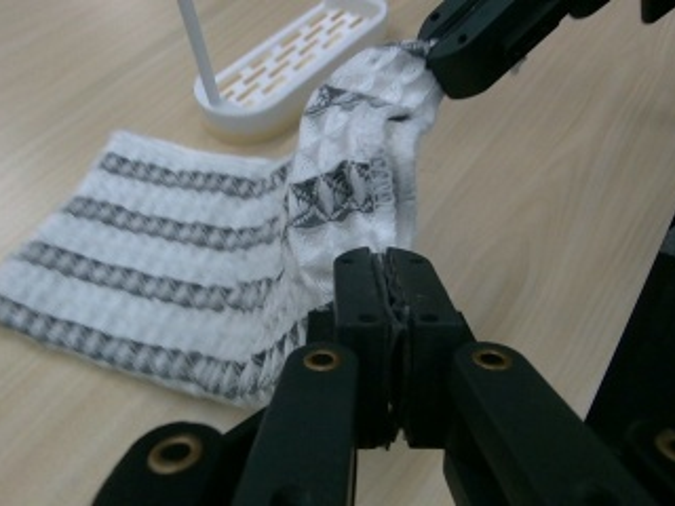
Which is farther out, the towel at (157, 254) or the rack at (264, 100)? -> The rack.
For this image, determine the depth of point (657, 180). -> 264mm.
Need depth of point (547, 283) from the camera. -> 231mm.
